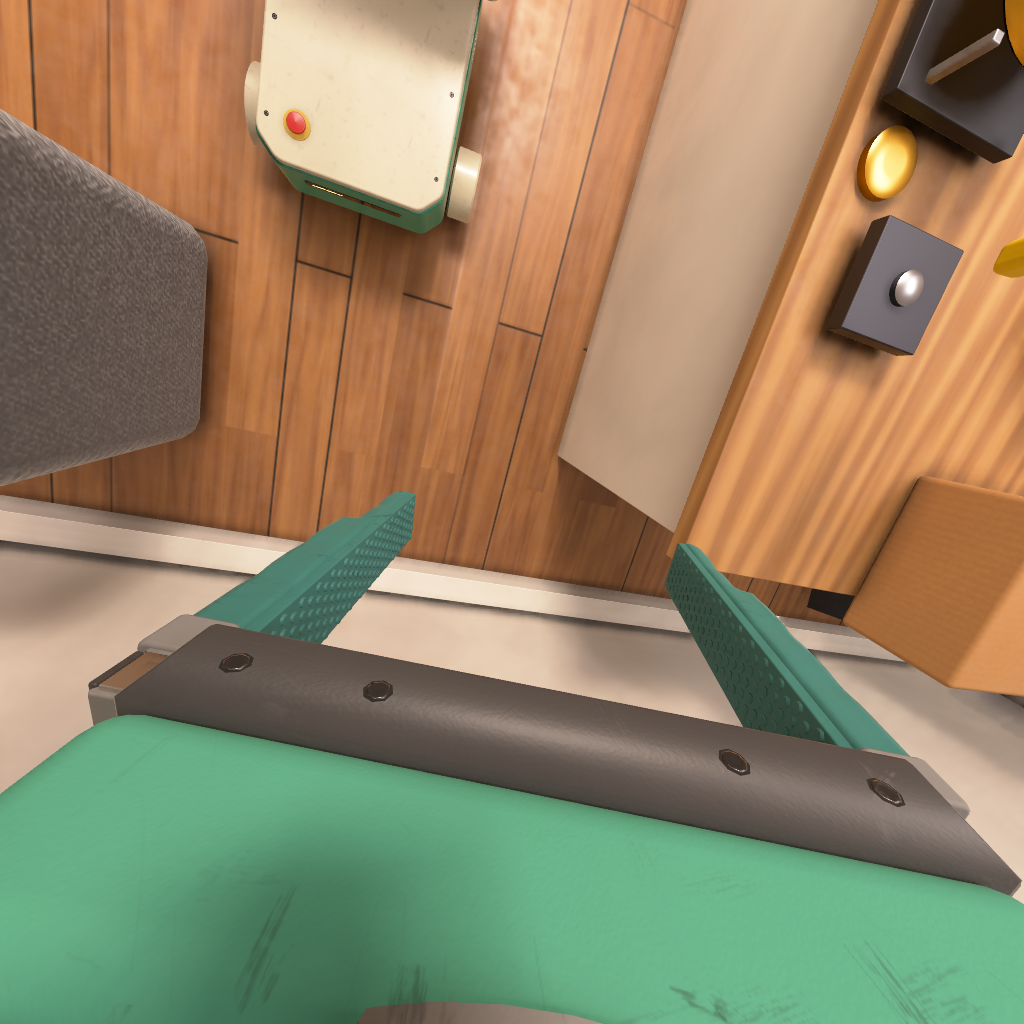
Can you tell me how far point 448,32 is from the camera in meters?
0.782

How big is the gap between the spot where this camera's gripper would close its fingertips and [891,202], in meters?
0.646

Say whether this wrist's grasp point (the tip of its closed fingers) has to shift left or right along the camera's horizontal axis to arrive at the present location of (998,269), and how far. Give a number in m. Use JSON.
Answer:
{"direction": "right", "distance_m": 0.432}

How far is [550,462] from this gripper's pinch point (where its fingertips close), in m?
1.124

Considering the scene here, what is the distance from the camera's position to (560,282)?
1155 millimetres

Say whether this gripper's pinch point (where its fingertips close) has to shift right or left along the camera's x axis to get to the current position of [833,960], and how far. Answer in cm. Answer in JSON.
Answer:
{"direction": "right", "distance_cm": 1.9}

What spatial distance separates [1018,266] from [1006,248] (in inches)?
0.96

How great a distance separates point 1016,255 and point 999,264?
1.3 cm

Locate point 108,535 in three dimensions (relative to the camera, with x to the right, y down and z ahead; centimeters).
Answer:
(-103.3, 6.0, 106.9)

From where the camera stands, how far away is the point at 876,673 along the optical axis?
1.644 metres

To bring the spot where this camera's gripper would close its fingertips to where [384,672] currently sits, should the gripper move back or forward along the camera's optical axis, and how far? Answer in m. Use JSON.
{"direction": "back", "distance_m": 0.135}

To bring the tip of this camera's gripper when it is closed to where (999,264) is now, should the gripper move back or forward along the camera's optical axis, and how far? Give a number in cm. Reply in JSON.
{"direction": "forward", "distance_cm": 17.4}

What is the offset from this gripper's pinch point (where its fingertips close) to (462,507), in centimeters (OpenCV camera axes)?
(-17.0, -2.8, 110.1)

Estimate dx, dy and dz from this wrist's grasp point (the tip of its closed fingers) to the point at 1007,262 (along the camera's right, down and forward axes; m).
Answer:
(0.431, -0.238, 0.168)

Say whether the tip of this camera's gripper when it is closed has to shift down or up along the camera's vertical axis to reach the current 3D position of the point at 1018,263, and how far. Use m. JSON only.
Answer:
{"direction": "up", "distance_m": 0.233}

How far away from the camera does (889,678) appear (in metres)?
1.630

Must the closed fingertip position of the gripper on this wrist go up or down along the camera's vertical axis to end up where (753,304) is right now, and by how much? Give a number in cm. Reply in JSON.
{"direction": "up", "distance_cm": 31.1}

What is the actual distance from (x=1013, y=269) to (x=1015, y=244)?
0.021 meters

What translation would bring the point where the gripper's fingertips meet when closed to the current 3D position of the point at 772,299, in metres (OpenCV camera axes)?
(0.312, -0.281, 0.317)

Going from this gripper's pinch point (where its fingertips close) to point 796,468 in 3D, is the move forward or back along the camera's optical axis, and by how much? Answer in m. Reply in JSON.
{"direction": "forward", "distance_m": 0.381}
